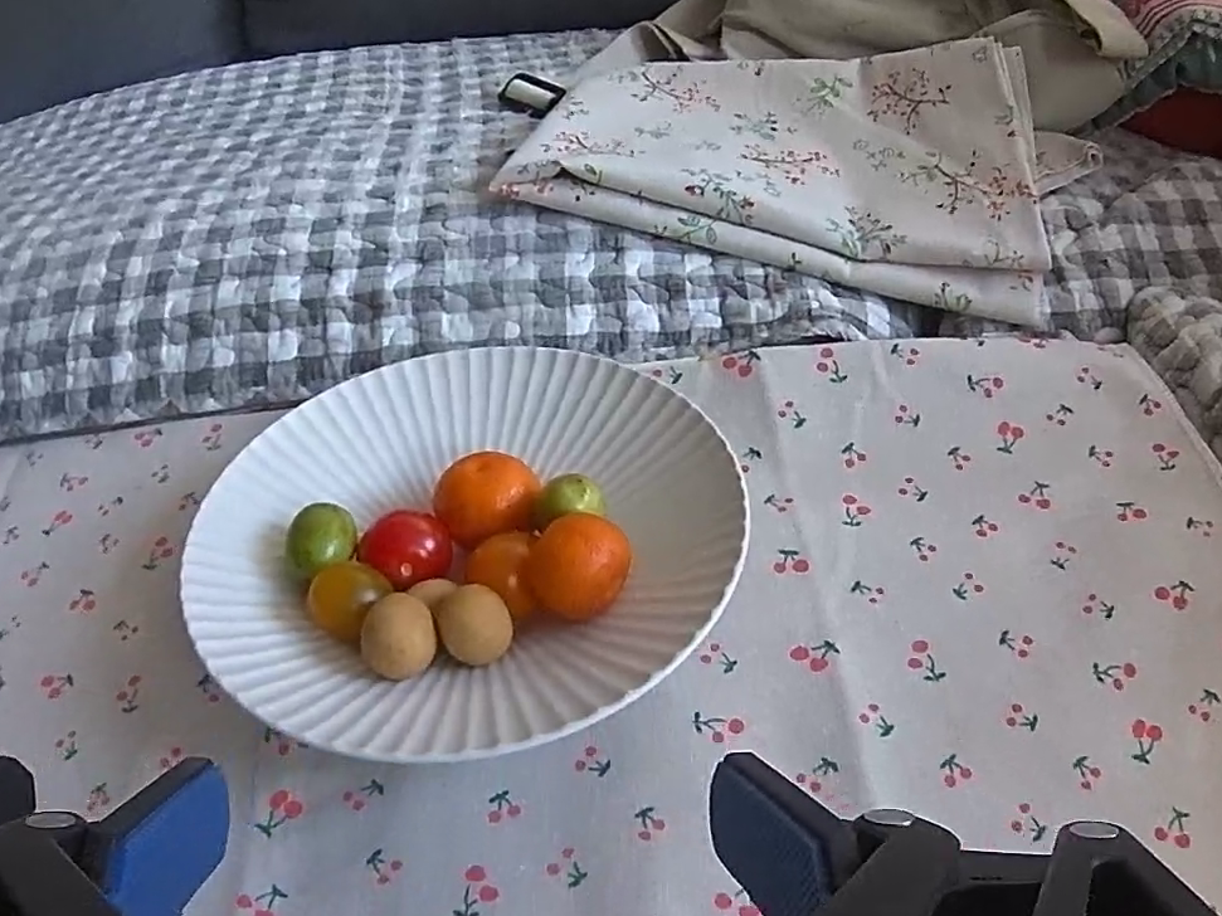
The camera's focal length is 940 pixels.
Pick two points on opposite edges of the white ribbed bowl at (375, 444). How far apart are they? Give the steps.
Real size ≈ 21.1 cm
Opposite edges: (184, 609), (745, 500)
Apparent size = √((745 − 184)² + (609 − 500)²) = 571 px
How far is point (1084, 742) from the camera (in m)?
0.27
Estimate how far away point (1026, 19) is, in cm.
45.4
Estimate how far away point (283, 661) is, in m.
0.33
